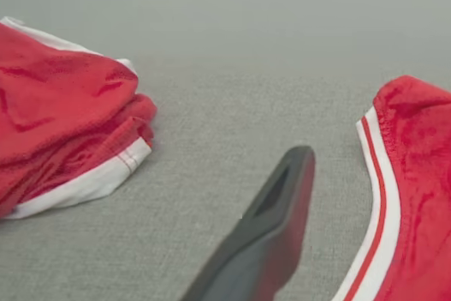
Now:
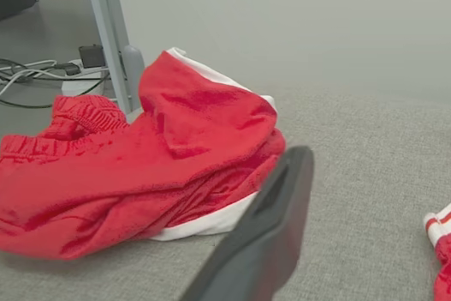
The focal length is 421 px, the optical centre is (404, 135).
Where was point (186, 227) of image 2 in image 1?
[42, 200]
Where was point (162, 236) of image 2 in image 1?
[16, 213]
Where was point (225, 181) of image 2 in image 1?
[81, 148]
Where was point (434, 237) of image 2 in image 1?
hidden
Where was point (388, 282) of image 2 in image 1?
hidden
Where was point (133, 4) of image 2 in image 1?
out of view
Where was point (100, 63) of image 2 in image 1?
out of view
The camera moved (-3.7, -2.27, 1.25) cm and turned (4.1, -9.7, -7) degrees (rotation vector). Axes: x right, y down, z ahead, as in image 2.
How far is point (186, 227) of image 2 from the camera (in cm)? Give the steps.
In image 1: (42, 200)
Lens distortion: too large to triangulate
Depth by eye ≈ 24.0 cm
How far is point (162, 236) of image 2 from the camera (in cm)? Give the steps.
In image 1: (16, 213)
Lens distortion: too large to triangulate
Depth by eye ≈ 24.0 cm
